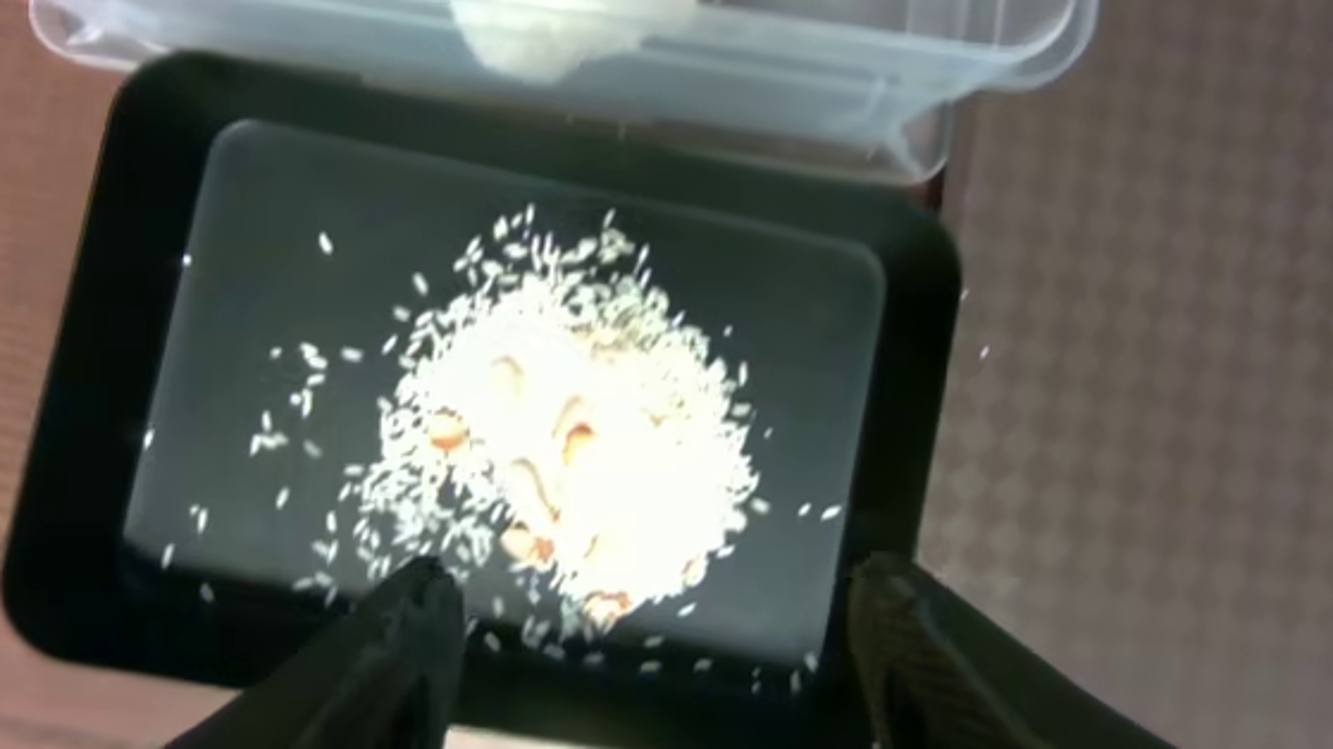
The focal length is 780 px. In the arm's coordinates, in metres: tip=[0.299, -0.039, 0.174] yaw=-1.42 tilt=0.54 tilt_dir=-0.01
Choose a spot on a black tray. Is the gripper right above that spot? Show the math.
Black tray: at (113, 614)
Going straight down, the gripper lands at: (596, 454)
Error right in the picture ≈ -0.158 m
Error up in the picture ≈ -0.052 m
Picture right, in the arm's axes = (cos(yaw), sin(yaw)) = (cos(-1.42), sin(-1.42)) = (0.150, -0.989)
Picture up, in the arm's axes = (-sin(yaw), cos(yaw)) = (0.989, 0.150)
Move = error right × picture right + error up × picture up = -0.158 × (0.150, -0.989) + (-0.052) × (0.989, 0.150) = (-0.075, 0.148) m
New position = tip + move = (0.299, -0.039) + (-0.075, 0.148) = (0.224, 0.109) m
Length of the move = √((-0.075)² + 0.148²) = 0.166 m
Lined up (within 0.02 m)? 0.166 ≥ 0.02, so no
